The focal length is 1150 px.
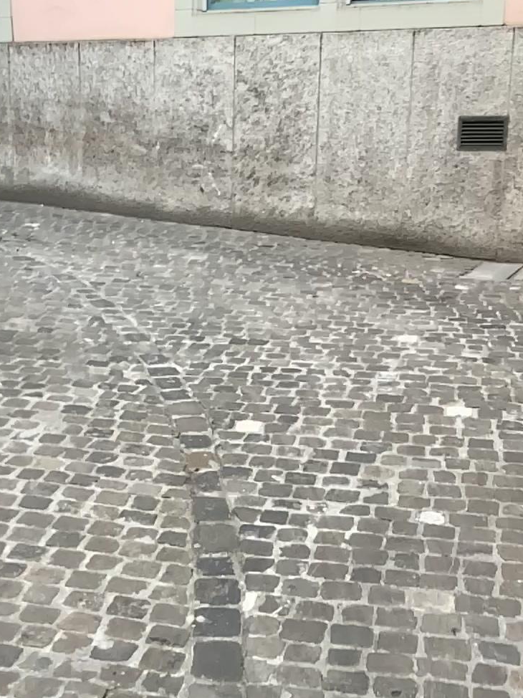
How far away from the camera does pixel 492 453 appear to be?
3.82 meters

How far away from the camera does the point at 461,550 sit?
3163mm

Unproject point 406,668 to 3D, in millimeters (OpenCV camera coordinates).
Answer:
(331, 726, 2591)

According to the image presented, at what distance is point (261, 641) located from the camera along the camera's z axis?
106 inches

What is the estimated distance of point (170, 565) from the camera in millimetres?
3069

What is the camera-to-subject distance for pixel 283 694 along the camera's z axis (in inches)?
97.9

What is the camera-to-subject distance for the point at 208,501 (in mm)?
3469

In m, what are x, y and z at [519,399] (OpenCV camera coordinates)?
(0.95, 0.19, 4.29)

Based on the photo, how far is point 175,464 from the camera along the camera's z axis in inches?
147

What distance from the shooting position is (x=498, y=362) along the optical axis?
470 cm

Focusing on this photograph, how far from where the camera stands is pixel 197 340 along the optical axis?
4920mm
